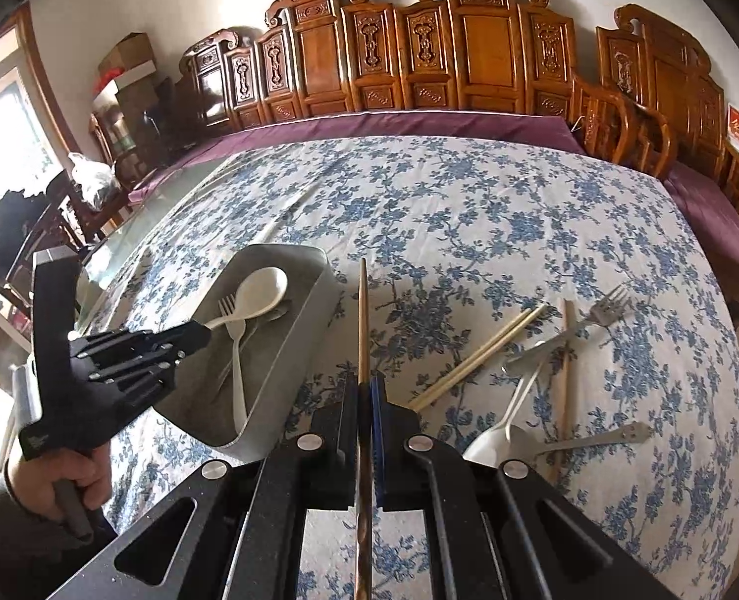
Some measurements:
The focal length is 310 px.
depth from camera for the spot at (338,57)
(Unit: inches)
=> About 39 inches.
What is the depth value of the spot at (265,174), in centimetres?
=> About 58 centimetres.
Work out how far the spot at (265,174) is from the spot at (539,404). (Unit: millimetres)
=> About 621 millimetres.
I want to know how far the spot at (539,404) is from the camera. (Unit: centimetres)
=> About 21 centimetres.
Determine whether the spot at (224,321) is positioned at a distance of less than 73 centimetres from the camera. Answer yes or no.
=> Yes.
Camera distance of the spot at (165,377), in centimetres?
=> About 15 centimetres.
